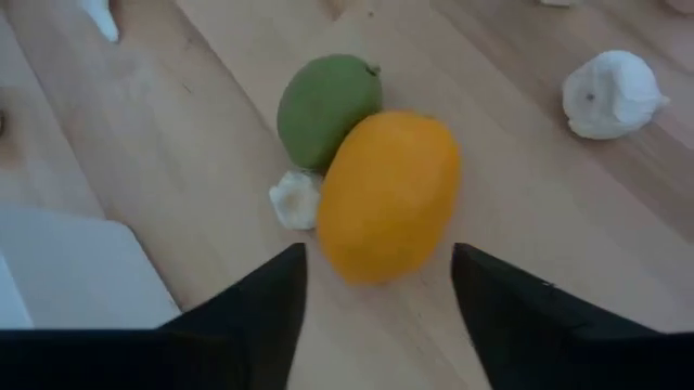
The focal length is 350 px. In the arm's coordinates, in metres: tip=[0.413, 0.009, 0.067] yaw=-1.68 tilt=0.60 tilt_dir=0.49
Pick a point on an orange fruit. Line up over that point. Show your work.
Orange fruit: pixel (387, 195)
Where the gripper would land: (405, 254)
Gap right in the image ≈ -0.005 m
Gap up in the image ≈ 0.023 m
Image right, in the arm's axes = (cos(yaw), sin(yaw)) = (cos(-1.68), sin(-1.68)) = (-0.109, -0.994)
Image up, in the arm's axes = (-sin(yaw), cos(yaw)) = (0.994, -0.109)
Move = gap right × image right + gap up × image up = -0.005 × (-0.109, -0.994) + 0.023 × (0.994, -0.109) = (0.023, 0.002) m
New position = tip + move = (0.413, 0.009) + (0.023, 0.002) = (0.436, 0.011) m
Distance to move = √(0.023² + 0.002²) = 0.023 m
Already lined up (within 0.02 m)? 0.023 ≥ 0.02, so no
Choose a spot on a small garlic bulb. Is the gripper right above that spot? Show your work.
Small garlic bulb: pixel (294, 200)
Where the gripper would land: (405, 254)
Gap right in the image ≈ -0.062 m
Gap up in the image ≈ 0.026 m
Image right, in the arm's axes = (cos(yaw), sin(yaw)) = (cos(-1.68), sin(-1.68)) = (-0.109, -0.994)
Image up, in the arm's axes = (-sin(yaw), cos(yaw)) = (0.994, -0.109)
Move = gap right × image right + gap up × image up = -0.062 × (-0.109, -0.994) + 0.026 × (0.994, -0.109) = (0.033, 0.059) m
New position = tip + move = (0.413, 0.009) + (0.033, 0.059) = (0.446, 0.068) m
Distance to move = √(0.033² + 0.059²) = 0.068 m
Lined up (within 0.02 m)? 0.068 ≥ 0.02, so no
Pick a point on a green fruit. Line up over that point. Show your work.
Green fruit: pixel (326, 104)
Where the gripper would land: (405, 254)
Gap right in the image ≈ -0.037 m
Gap up in the image ≈ 0.068 m
Image right, in the arm's axes = (cos(yaw), sin(yaw)) = (cos(-1.68), sin(-1.68)) = (-0.109, -0.994)
Image up, in the arm's axes = (-sin(yaw), cos(yaw)) = (0.994, -0.109)
Move = gap right × image right + gap up × image up = -0.037 × (-0.109, -0.994) + 0.068 × (0.994, -0.109) = (0.072, 0.029) m
New position = tip + move = (0.413, 0.009) + (0.072, 0.029) = (0.485, 0.038) m
Distance to move = √(0.072² + 0.029²) = 0.078 m
Already lined up (within 0.02 m)? 0.078 ≥ 0.02, so no
